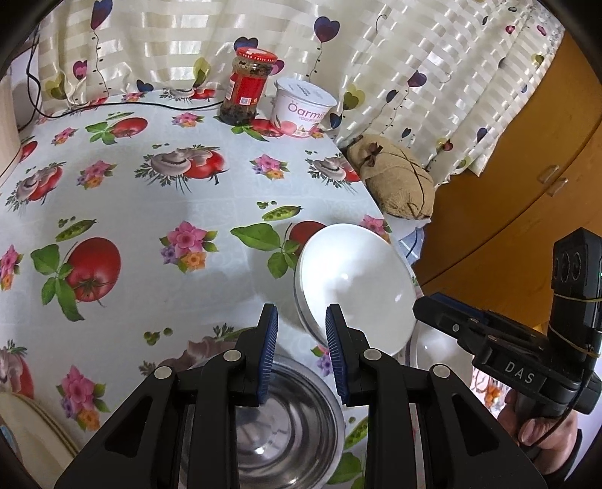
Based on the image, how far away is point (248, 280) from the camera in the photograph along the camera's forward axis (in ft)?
0.695

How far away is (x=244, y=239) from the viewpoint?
0.764ft

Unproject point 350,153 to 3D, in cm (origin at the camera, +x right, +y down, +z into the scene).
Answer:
(14.6, -28.3, 60.7)

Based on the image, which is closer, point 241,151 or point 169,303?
point 169,303

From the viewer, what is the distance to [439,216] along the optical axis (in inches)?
33.07

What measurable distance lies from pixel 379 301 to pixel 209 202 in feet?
0.663

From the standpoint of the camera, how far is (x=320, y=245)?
175 mm

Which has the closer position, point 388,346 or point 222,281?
point 388,346

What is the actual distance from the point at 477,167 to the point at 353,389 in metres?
0.937

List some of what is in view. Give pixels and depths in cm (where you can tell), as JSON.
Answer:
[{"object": "red-lidded jar", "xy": [247, 88], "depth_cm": 28.3}, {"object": "white bowl", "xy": [354, 283], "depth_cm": 19.3}, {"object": "cream plate", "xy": [34, 425]}, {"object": "yogurt tub", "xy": [301, 110], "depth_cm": 33.1}, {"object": "steel bowl", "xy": [290, 425], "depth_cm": 15.5}]

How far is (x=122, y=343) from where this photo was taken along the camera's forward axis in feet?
0.446

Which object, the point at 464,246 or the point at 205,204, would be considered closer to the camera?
the point at 205,204

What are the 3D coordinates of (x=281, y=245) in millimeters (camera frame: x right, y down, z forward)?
(-19, -8, 247)

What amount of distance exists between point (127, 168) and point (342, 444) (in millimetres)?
361

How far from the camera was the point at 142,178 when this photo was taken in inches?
8.65

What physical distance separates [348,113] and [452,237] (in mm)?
650

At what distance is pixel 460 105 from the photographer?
1.687 ft

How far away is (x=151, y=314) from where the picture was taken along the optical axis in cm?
15.9
